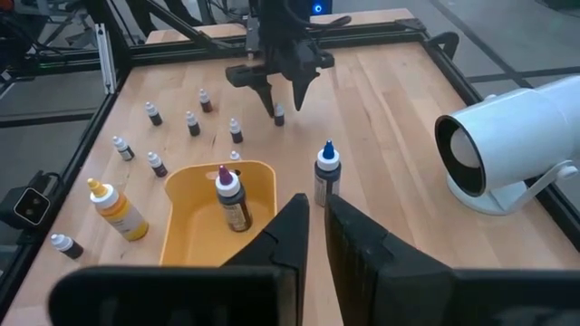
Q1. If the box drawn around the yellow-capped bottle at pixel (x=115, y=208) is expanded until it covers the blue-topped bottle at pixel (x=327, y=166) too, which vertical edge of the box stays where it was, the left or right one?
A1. Left

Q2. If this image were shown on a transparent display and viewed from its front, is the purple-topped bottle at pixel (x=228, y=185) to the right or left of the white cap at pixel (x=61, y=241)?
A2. Right

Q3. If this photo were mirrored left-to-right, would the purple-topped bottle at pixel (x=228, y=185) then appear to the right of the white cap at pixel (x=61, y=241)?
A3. No

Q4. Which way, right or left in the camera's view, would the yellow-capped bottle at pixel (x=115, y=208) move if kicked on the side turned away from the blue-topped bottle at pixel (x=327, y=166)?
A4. Right

